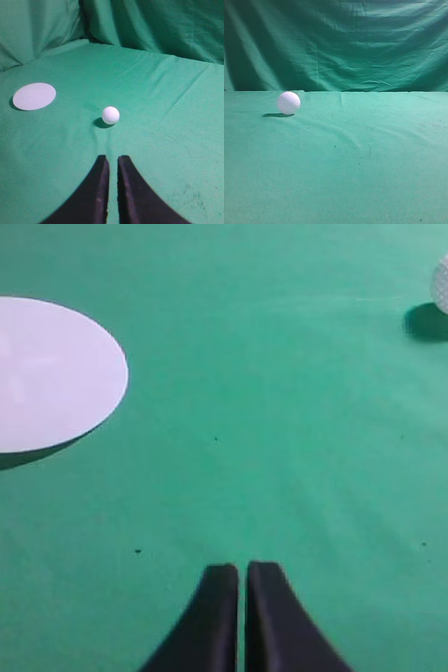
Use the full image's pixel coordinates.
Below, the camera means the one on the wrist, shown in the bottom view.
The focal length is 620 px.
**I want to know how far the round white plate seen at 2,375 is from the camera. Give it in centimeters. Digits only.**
31.6

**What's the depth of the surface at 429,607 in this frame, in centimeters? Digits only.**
23.7

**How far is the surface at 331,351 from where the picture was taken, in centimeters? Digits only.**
34.9

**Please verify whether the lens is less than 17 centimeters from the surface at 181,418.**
no

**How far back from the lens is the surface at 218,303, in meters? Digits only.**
0.382

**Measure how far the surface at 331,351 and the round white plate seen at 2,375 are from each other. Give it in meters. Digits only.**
0.176

